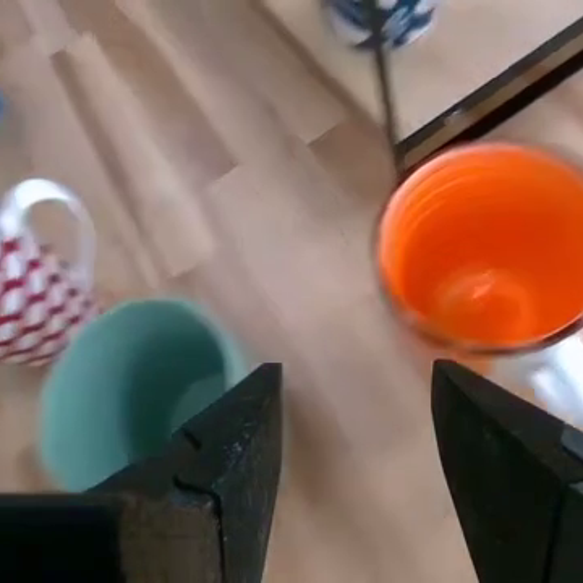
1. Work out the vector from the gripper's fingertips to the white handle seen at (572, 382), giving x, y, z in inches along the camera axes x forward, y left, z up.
(3.0, -3.2, -0.5)
